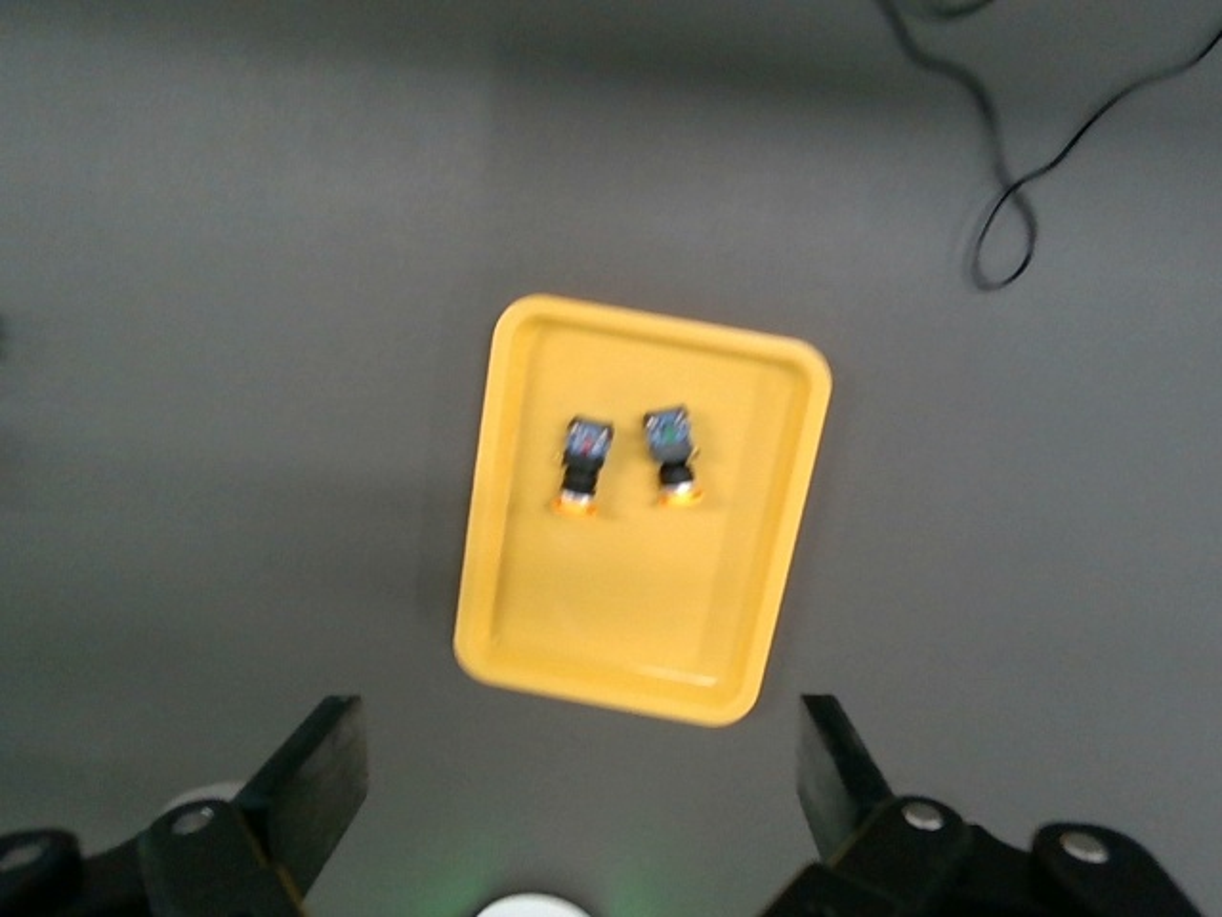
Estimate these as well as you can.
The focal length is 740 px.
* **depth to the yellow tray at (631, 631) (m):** 0.655
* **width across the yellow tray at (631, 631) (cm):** 26.5
